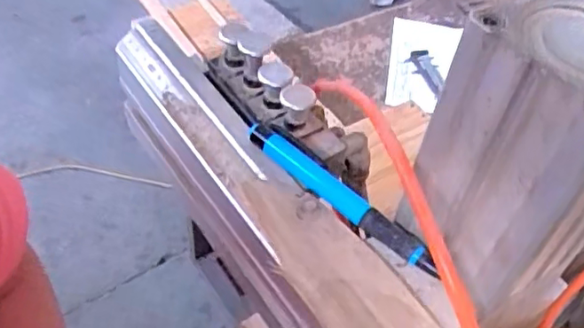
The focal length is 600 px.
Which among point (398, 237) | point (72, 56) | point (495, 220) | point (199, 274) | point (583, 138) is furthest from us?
point (72, 56)

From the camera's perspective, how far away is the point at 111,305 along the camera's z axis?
1.495 m

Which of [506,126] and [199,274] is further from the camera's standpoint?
[199,274]

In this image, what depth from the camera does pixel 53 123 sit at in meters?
1.883

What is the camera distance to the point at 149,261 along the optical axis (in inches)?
60.52

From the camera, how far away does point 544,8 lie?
0.749ft

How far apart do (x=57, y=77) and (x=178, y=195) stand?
586mm

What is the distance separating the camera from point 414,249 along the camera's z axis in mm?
280

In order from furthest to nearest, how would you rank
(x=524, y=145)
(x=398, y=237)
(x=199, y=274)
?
(x=199, y=274)
(x=398, y=237)
(x=524, y=145)

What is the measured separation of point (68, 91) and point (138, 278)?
68.4cm

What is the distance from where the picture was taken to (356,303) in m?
0.266

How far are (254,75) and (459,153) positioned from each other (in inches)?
5.35

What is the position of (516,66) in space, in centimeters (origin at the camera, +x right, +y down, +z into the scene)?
(7.8, -3.4, 20.7)

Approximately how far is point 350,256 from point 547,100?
0.389 feet

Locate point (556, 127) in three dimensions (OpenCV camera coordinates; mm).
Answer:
(88, -12, 199)

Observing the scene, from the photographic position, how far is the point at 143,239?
1570mm

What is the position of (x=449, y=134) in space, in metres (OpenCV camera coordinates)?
(0.067, -0.013, 0.254)

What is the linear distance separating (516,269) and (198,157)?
0.171m

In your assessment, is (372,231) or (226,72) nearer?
(372,231)

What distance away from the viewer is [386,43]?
1.343 metres

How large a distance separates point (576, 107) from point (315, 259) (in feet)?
0.439

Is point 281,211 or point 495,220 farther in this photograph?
point 281,211

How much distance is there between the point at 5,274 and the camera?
1.238ft
